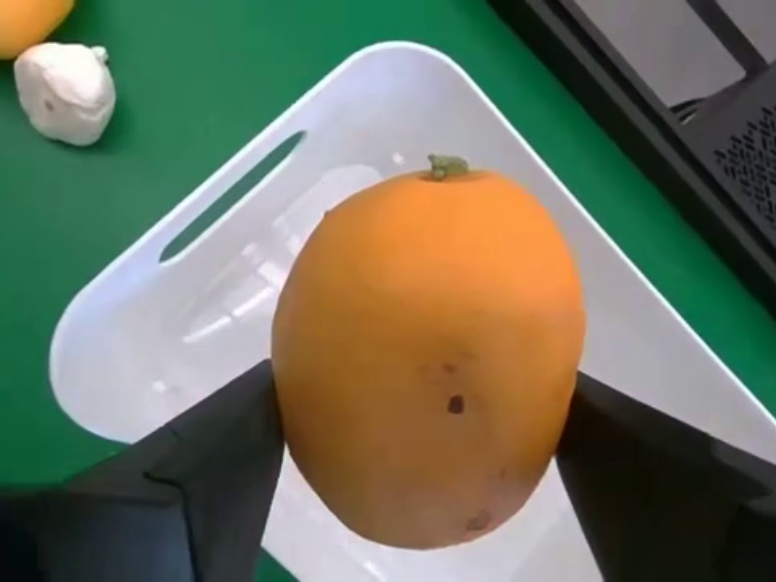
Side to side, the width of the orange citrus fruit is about 5.2 centimetres.
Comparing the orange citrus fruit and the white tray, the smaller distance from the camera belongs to the orange citrus fruit.
